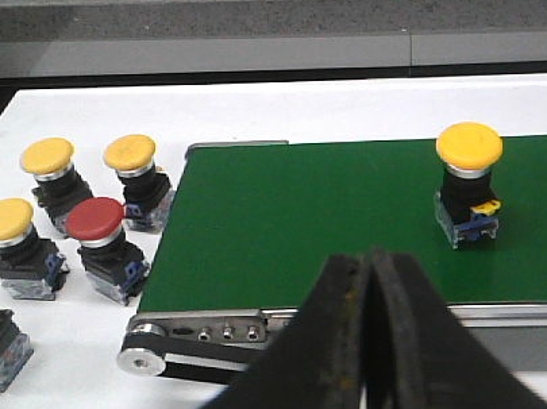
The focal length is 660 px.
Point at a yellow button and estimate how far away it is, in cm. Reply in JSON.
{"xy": [467, 145], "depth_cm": 39.5}
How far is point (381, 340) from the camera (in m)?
0.101
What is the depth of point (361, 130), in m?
0.620
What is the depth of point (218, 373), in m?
0.398
